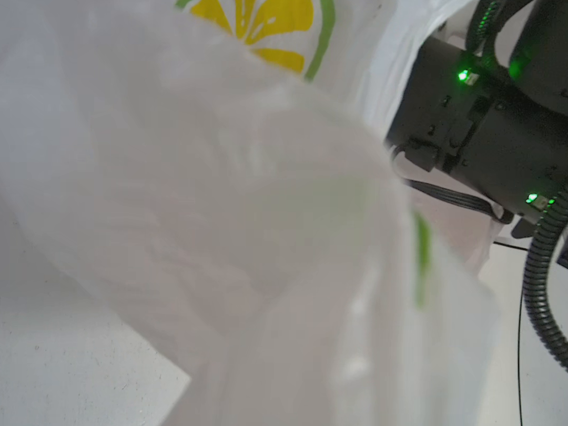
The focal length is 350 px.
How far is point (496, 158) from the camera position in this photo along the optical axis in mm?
179

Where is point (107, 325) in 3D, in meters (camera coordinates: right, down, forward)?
(-0.123, 0.074, 0.234)

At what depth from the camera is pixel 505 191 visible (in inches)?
7.24

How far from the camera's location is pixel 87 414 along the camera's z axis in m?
0.218

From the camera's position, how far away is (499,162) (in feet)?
0.588

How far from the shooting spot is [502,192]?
18.5 cm

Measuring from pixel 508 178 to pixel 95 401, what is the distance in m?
0.273

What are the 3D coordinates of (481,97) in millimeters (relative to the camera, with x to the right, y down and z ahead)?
(92, -50, 177)

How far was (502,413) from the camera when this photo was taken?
375 mm

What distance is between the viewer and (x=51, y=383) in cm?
21.2

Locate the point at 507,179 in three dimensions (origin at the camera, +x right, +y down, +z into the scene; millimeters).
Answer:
(108, -14, 180)

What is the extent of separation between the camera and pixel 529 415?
392mm

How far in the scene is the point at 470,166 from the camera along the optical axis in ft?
0.616
